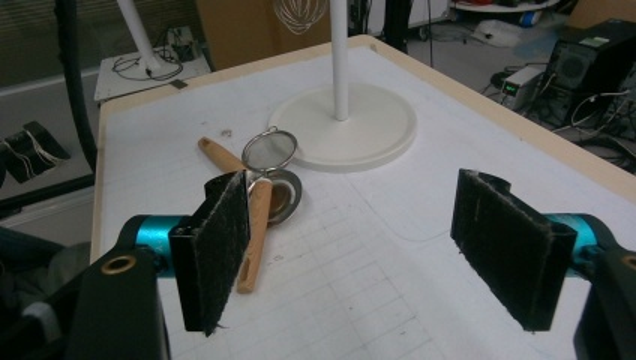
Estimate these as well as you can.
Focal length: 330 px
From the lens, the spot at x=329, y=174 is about 15 inches away.
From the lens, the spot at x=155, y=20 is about 91 inches away.
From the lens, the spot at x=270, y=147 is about 17 inches away.
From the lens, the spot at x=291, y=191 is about 14 inches away.
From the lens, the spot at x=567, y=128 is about 57 inches away.
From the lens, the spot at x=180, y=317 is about 11 inches away.
